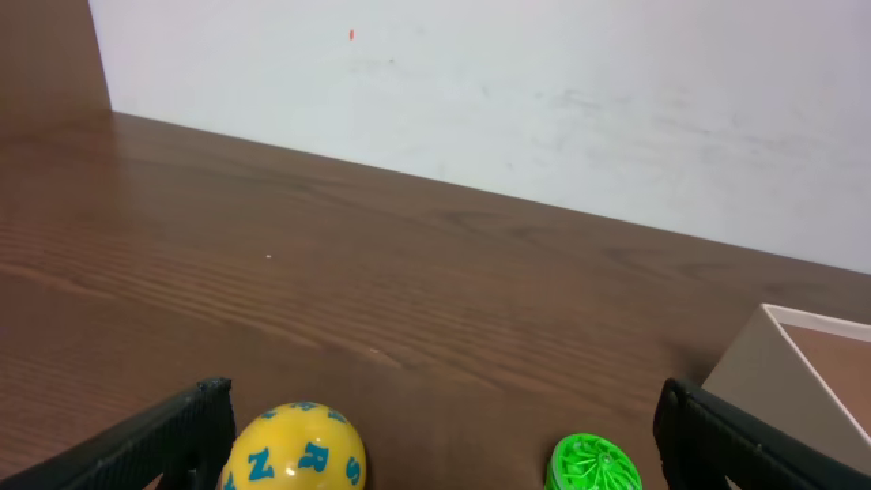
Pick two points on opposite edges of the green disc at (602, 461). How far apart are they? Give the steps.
Actual size: about 4.9 cm
Edges: (550, 461), (632, 461)
Size in pixels = 632 - 550 = 82 px
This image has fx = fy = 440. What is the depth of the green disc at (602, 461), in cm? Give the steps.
Depth = focal length * actual size / size in pixels = 440 * 4.9 / 82 = 26.3 cm
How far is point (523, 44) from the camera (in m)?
0.513
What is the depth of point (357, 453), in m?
0.207
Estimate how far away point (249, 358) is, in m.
0.307
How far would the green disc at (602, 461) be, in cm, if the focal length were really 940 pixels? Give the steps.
Depth = focal length * actual size / size in pixels = 940 * 4.9 / 82 = 56.2 cm
